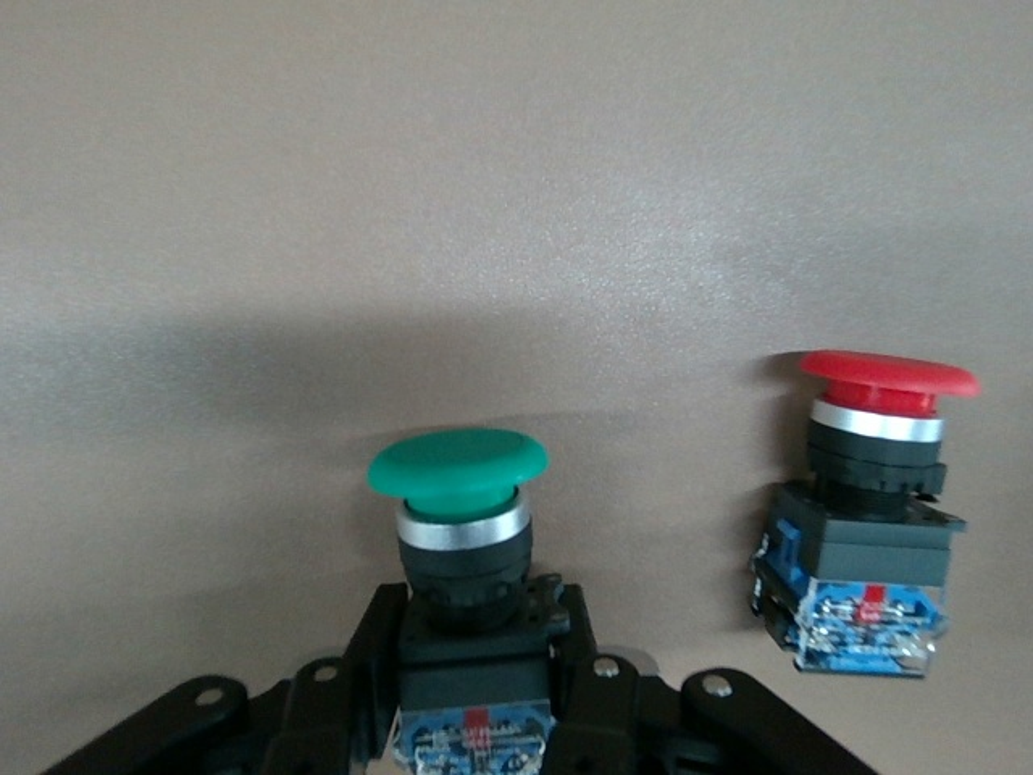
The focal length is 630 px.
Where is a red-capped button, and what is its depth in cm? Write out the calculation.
Pixel: (865, 380)
Edge pixels: (885, 414), (892, 358)
Size in the image = sqrt((892 - 885)^2 + (414 - 358)^2) = 56 px
True size: about 1.3 cm
Distance from the camera = focal length * true size / size in the image = 630 * 1.3 / 56 = 14.6 cm
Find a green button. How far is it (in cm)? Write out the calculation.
Pixel: (460, 475)
Edge pixels: (370, 484), (545, 467)
Size in the image = sqrt((545 - 370)^2 + (484 - 467)^2) = 176 px
True size: about 3.7 cm
Distance from the camera = focal length * true size / size in the image = 630 * 3.7 / 176 = 13.2 cm
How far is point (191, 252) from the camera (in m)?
0.16
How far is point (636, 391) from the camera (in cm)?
16.7
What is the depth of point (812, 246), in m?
0.16
